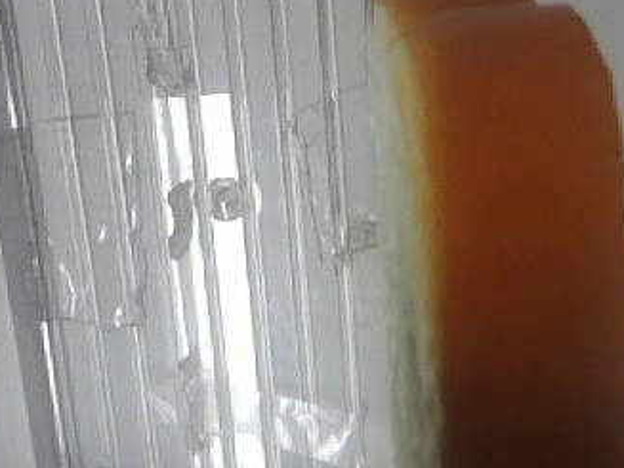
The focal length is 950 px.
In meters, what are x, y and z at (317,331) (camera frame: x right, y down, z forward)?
(0.001, 0.025, 0.243)

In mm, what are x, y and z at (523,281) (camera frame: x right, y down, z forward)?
(22, 5, 97)

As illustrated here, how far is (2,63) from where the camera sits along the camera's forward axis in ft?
0.79

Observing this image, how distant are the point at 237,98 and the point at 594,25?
8.5 cm

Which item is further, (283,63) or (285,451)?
(285,451)

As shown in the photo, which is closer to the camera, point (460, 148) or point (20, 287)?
point (460, 148)

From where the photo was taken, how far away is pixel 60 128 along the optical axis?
243 mm

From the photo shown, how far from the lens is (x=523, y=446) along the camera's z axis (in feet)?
0.32

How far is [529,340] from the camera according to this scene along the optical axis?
0.10 meters

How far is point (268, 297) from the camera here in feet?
0.80

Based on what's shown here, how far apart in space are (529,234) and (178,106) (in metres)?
0.15

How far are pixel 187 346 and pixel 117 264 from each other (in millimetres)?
28

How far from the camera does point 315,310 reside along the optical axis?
0.24 m

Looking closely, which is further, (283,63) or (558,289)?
(283,63)

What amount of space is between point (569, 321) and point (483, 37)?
0.111 feet

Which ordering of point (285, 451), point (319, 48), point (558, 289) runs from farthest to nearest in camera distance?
point (285, 451) > point (319, 48) > point (558, 289)

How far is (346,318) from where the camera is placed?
0.24 meters

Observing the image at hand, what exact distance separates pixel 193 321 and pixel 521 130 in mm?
159

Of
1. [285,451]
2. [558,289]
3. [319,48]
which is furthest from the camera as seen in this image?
[285,451]

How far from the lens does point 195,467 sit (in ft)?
0.84

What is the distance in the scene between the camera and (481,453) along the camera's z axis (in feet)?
0.33

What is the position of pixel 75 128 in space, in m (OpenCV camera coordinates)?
(-0.058, -0.026, 0.242)
